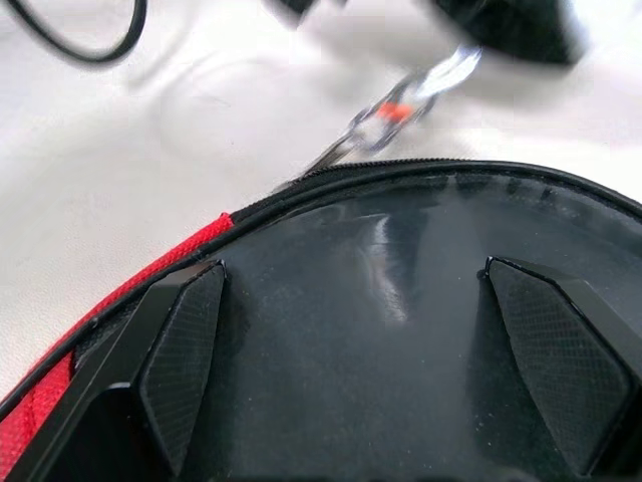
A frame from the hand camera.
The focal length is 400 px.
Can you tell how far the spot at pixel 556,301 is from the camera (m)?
The spot at pixel 556,301 sits about 0.073 m away.
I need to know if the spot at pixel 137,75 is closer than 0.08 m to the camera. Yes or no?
No
